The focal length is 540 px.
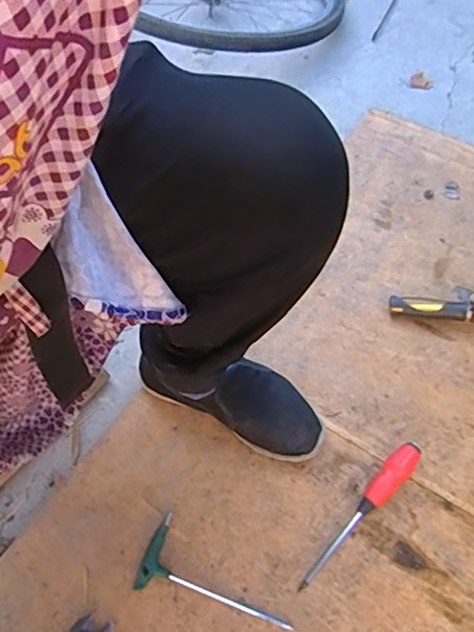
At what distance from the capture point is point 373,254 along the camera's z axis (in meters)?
0.87

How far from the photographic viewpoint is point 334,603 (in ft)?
1.98

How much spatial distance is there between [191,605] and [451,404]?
42.3 centimetres

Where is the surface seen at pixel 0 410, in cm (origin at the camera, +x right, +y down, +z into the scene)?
(-21.2, 8.5, 48.0)

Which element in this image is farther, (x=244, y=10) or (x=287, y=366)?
(x=244, y=10)

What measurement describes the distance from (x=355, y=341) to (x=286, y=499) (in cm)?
25.2

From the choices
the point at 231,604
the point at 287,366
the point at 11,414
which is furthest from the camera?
the point at 287,366

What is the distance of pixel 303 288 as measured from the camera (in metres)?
0.44

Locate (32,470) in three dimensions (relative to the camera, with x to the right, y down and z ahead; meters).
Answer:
(-0.270, 0.205, 0.705)

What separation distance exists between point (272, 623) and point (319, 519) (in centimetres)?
13.0

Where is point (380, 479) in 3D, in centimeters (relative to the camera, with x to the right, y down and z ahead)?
(17.6, 20.1, 65.9)

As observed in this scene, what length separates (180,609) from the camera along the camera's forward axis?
597 mm

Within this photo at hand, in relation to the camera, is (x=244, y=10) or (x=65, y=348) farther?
(x=244, y=10)

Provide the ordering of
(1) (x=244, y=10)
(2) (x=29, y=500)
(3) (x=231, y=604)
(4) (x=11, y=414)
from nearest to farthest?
(4) (x=11, y=414) → (3) (x=231, y=604) → (2) (x=29, y=500) → (1) (x=244, y=10)

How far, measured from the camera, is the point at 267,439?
0.66 meters

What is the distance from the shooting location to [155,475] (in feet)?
2.23

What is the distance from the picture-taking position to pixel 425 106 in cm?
108.5

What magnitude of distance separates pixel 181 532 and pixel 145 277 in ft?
1.29

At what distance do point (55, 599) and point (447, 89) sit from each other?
110.9 centimetres

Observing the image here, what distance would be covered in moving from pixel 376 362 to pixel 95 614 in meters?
0.48

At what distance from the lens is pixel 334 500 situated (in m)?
0.67

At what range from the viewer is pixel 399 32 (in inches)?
47.85

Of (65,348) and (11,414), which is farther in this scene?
(11,414)
